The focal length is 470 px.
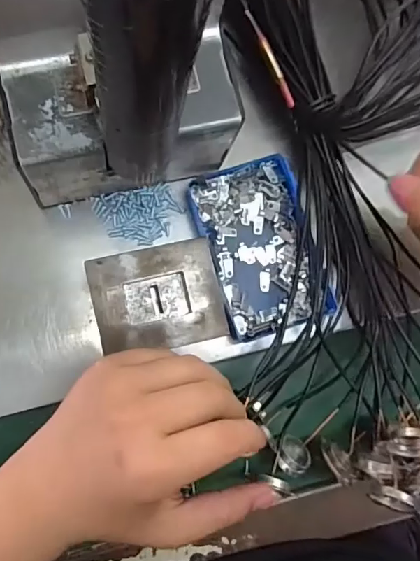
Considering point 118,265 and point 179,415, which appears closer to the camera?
point 179,415

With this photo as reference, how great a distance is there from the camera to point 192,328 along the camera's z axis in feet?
0.958

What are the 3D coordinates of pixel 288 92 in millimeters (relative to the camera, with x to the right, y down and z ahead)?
(49, -122, 321)

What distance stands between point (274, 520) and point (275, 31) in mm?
332

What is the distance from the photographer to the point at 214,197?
1.062 ft

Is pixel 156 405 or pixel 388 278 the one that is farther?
pixel 388 278

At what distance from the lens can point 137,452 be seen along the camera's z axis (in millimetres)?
209

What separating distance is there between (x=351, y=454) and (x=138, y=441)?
6.25 inches

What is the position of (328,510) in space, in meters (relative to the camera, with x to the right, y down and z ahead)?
(0.082, 0.163, 0.339)

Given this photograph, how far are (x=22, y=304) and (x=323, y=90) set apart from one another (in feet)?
0.801

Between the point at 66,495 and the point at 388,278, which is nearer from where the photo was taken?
the point at 66,495

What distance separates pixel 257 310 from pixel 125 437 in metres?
0.140

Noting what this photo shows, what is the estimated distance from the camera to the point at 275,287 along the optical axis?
32.8 centimetres

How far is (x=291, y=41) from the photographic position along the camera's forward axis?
12.81 inches

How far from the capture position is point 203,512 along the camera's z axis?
0.784 feet

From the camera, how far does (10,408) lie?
0.295m

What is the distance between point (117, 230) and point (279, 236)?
11.1 centimetres

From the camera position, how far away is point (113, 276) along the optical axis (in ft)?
0.950

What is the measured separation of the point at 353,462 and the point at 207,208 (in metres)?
0.188

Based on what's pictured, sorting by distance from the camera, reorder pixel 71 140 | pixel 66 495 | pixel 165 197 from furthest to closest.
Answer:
pixel 165 197
pixel 71 140
pixel 66 495

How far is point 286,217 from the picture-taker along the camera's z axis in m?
0.333

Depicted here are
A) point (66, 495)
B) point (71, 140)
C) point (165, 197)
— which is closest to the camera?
point (66, 495)

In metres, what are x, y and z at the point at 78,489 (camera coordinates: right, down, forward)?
(-0.063, 0.099, 0.215)
